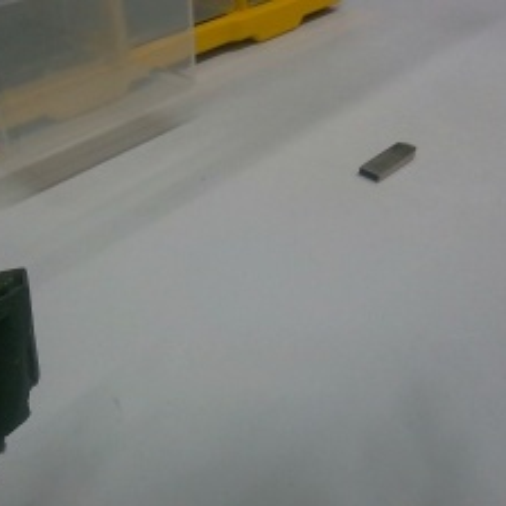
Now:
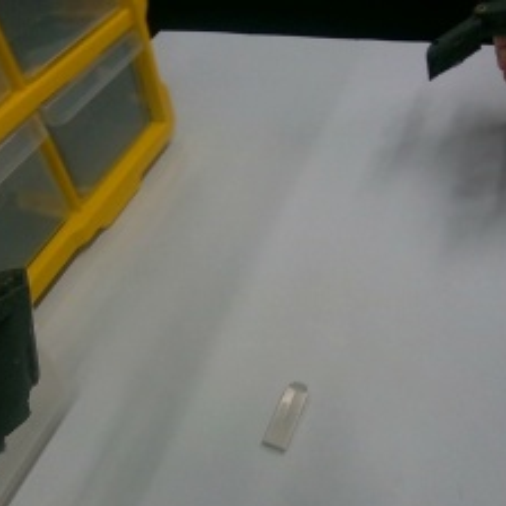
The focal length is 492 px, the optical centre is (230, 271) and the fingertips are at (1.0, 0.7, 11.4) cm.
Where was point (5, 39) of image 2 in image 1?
out of view
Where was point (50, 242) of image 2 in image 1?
[213, 20]
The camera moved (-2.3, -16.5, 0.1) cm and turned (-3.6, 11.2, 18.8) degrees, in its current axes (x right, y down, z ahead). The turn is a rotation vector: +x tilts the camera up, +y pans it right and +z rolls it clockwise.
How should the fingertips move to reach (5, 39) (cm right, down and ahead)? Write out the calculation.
Same point in image 1: out of view, so can't triangulate
Depth ≈ 27.5 cm
Right of the camera ≈ -12.7 cm
Down from the camera ≈ -13.1 cm
Offset = (right, down, depth) - fingertips = (-12.7, -13.1, 27.5) - (1.0, 0.7, 11.4) = (-13.7, -13.8, 16.1) cm
If I closed now, would that point be between the fingertips? no
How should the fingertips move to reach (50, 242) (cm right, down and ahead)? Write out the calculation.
Same point in image 1: (213, 20)
Lens distortion: small
Corrected for the turn = (213, 20) rotated by (3.6, -11.2, -18.8) degrees = (21, 5)
Disparity in y = 5 - 242 = -237 px
Pixels from centre = 5 - 271 = -266 px
Depth = (focal length × move down - pixels from centre × move ahead) / disparity = (492 × (-16.5) - (-266) × 0.1) / (-237) = (-8118 - (-26.6)) / (-237) = -8091.4 / (-237) = 34.1 cm
Right of the camera = (x - centre x) × depth / focal length = (50 - 230) × 34.1 / 492 = -12.5 cm
Down from the camera = (y - centre y) × depth / focal length = (242 - 271) × 34.1 / 492 = -2.0 cm
Offset = (right, down, depth) - fingertips = (-12.5, -2.0, 34.1) - (1.0, 0.7, 11.4) = (-13.5, -2.7, 22.7) cm
If I closed now, would that point be between the fingertips? no
